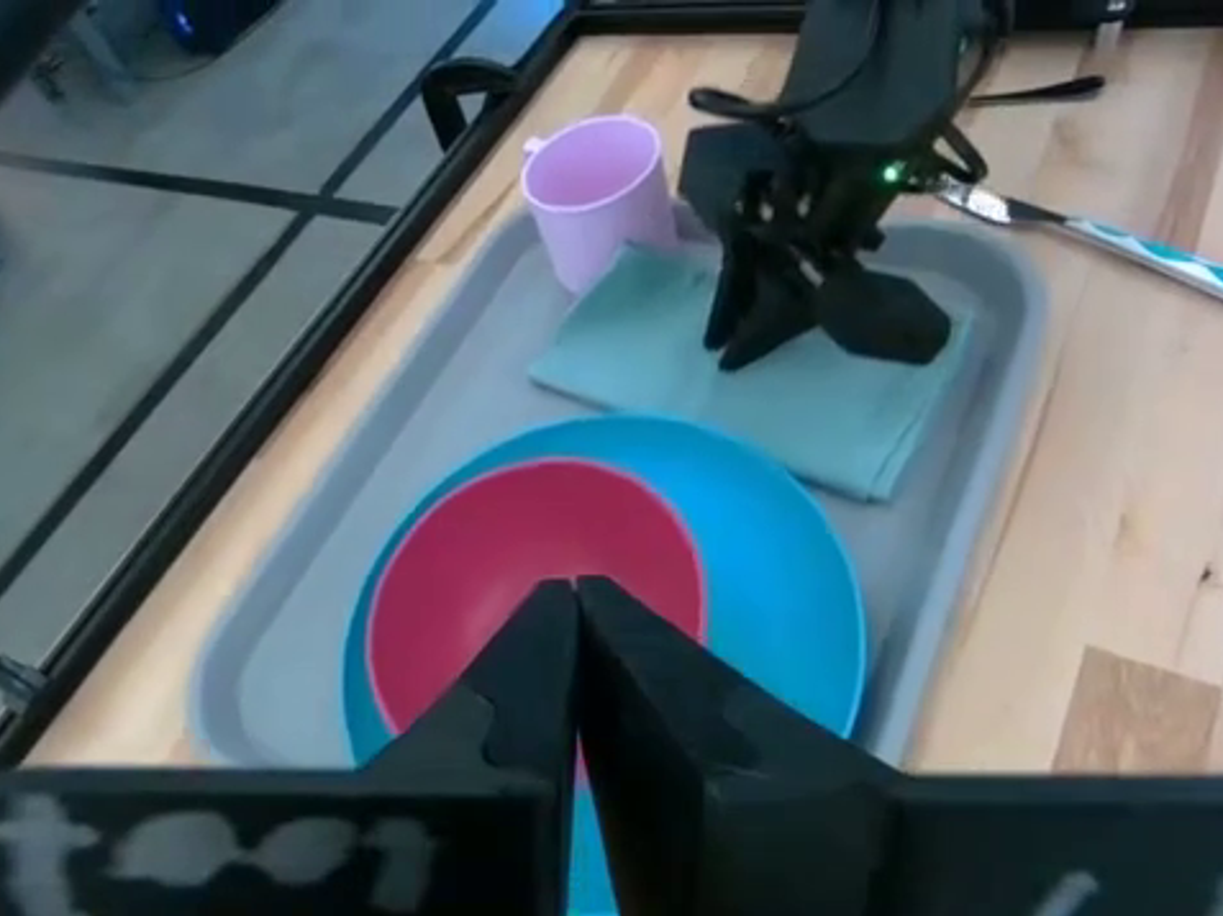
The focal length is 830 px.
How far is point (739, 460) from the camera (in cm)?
42.9
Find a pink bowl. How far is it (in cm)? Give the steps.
Pixel: (552, 517)
Edge pixels: (368, 625), (682, 528)
Apparent size = sqrt((682 - 368)^2 + (625 - 528)^2) = 329 px
Actual size: about 15.6 cm
Depth = focal length * actual size / apparent size = 830 * 15.6 / 329 = 39.4 cm
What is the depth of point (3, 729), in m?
0.51
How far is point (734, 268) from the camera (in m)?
0.46
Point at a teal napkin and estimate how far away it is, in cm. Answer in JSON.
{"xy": [831, 409], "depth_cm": 45.4}
